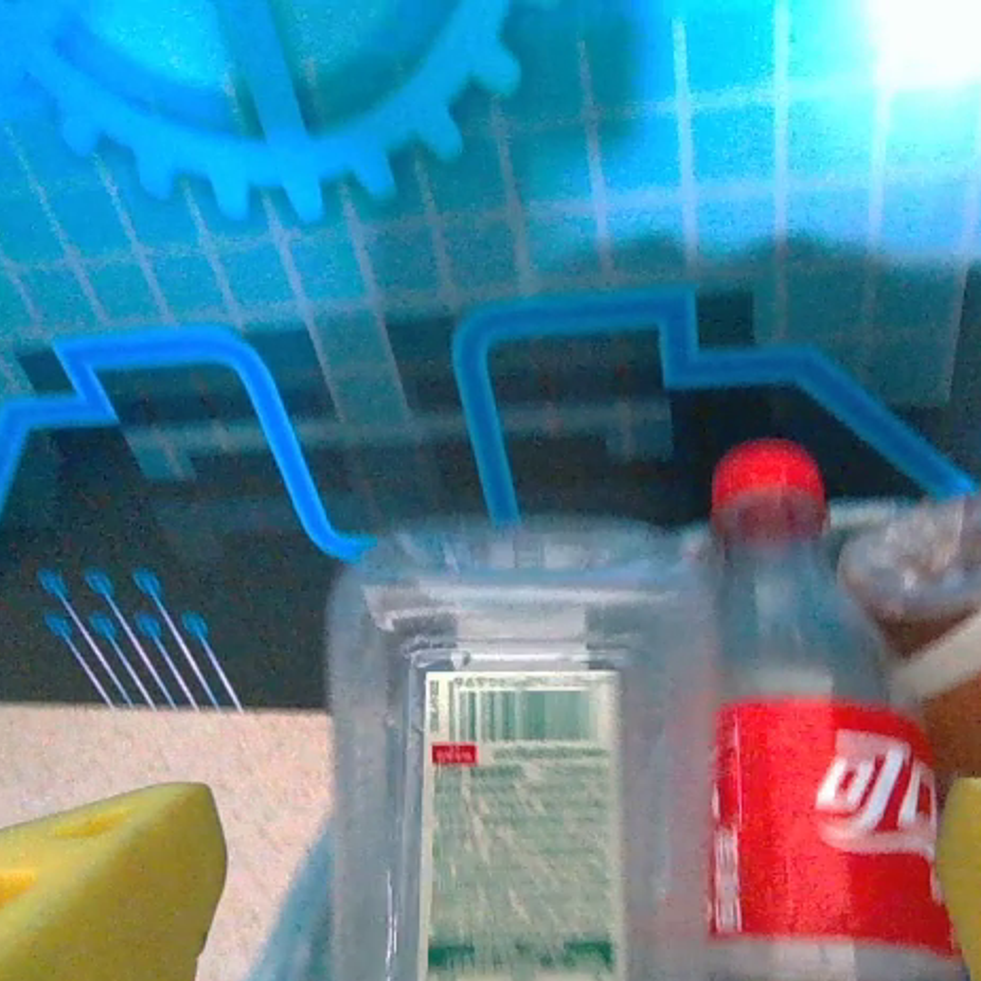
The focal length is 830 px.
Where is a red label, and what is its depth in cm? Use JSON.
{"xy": [825, 793], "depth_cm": 16.0}
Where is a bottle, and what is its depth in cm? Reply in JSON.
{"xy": [829, 922], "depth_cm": 14.6}
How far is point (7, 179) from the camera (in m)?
0.383
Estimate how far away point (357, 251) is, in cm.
38.1
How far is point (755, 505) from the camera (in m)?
0.220
